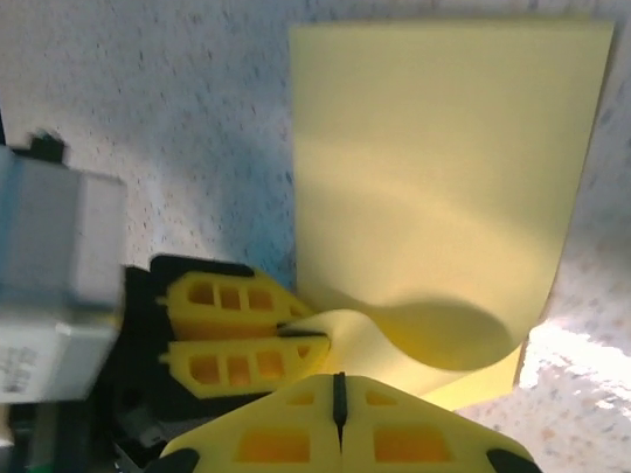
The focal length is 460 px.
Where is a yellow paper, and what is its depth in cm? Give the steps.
Position in the image: (443, 132)
Edge pixels: (451, 22), (461, 405)
Apparent size = √((461 − 451)² + (405 − 22)²) = 383 px
True size ≈ 11.4 cm
Depth = focal length × true size ÷ apparent size = 460 × 11.4 ÷ 383 = 13.7 cm
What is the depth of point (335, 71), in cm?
15.5
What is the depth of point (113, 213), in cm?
10.1
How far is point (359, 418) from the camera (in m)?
0.070
